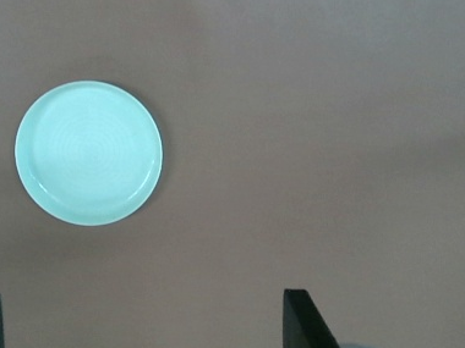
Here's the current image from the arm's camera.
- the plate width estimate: 0.187 m.
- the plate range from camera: 0.612 m.
